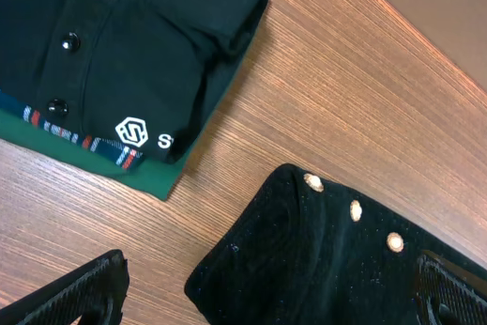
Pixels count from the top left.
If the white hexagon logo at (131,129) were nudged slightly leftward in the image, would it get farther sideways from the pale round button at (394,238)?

yes

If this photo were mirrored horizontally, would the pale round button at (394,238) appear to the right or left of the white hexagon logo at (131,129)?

left

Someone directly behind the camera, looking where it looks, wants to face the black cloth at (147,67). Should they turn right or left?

left

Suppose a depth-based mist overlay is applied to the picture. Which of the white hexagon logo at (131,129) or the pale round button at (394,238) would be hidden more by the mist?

the pale round button

